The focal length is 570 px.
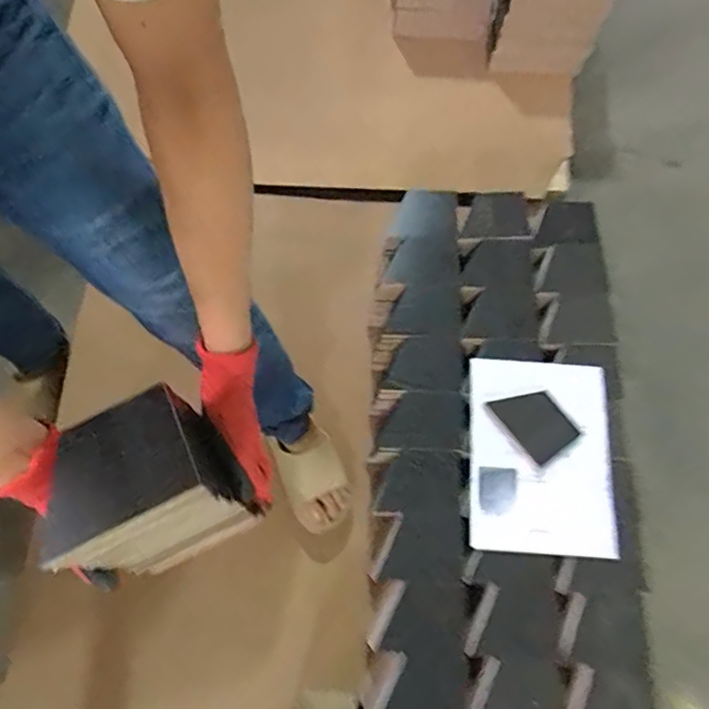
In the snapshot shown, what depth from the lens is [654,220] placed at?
5.238 feet

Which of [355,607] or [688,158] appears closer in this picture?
[355,607]

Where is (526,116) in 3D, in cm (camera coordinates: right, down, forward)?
(43.3, -60.0, 144.2)

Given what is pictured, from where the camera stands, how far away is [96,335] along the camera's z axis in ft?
4.012

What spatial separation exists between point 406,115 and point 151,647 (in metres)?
1.295

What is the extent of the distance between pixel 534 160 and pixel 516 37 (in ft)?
1.011

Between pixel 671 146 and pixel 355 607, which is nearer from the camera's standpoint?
pixel 355 607

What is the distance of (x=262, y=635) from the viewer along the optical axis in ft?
3.477

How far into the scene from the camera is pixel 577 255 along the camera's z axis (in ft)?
3.390

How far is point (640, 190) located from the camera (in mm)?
1620

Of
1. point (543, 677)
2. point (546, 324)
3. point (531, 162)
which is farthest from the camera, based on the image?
point (531, 162)

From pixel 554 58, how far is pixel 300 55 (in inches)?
24.37

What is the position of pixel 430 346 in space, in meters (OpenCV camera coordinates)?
(0.127, -0.013, 0.962)

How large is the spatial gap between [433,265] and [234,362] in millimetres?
595

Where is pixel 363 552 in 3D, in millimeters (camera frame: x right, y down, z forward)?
(16, 374, 1082)

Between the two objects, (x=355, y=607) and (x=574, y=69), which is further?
(x=574, y=69)

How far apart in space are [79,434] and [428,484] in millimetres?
582

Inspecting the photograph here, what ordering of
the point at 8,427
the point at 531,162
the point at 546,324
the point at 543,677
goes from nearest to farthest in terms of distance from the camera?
the point at 8,427
the point at 543,677
the point at 546,324
the point at 531,162

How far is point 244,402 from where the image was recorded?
54.1 centimetres

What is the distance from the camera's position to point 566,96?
1.429 m

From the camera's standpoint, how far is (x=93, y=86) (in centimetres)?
53.7

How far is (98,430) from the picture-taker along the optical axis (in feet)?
1.469

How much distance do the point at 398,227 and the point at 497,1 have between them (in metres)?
0.683
